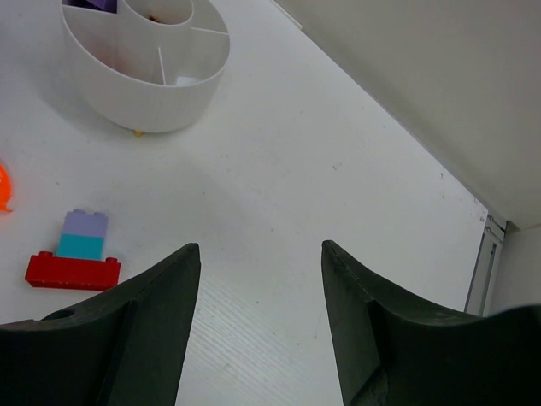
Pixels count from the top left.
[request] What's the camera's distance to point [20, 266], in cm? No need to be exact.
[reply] 27 cm
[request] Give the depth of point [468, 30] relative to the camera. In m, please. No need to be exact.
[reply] 0.46 m
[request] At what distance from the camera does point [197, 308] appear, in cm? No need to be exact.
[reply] 32 cm
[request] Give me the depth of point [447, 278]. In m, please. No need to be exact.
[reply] 0.48 m
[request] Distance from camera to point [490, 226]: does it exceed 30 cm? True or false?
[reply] true
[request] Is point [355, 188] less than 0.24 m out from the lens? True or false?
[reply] false
